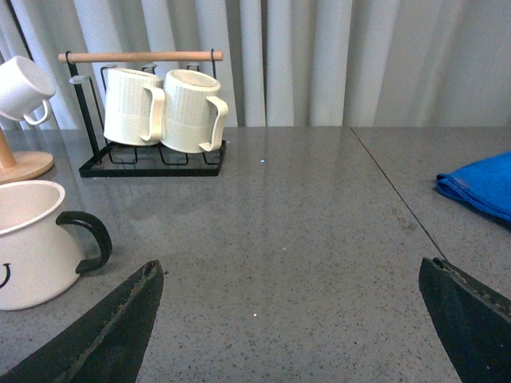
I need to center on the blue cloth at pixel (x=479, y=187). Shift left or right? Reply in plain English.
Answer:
To reach the blue cloth at pixel (x=479, y=187), the hand has to go right.
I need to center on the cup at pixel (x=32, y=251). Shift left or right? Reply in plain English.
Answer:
To reach the cup at pixel (x=32, y=251), the hand has to go left.
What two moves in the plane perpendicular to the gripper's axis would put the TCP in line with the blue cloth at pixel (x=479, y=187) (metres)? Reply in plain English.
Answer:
The sideways and vertical offset from the gripper's axis to the blue cloth at pixel (x=479, y=187) is 0.29 m to the right and 0.14 m down.
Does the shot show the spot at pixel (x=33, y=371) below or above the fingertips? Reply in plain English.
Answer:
In the shot, the spot at pixel (x=33, y=371) is below the fingertips.
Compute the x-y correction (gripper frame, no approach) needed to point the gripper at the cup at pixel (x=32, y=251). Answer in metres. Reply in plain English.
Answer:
To center the cup at pixel (x=32, y=251) on the tool axis, the gripper moves 0.19 m to the left and 0.10 m down.
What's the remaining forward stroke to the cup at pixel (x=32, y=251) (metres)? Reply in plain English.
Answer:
Only counting the approach direction, the cup at pixel (x=32, y=251) is forward of the fingertip plane by 0.12 m.
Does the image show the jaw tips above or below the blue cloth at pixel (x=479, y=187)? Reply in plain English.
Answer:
In the image, the jaw tips are below the blue cloth at pixel (x=479, y=187).
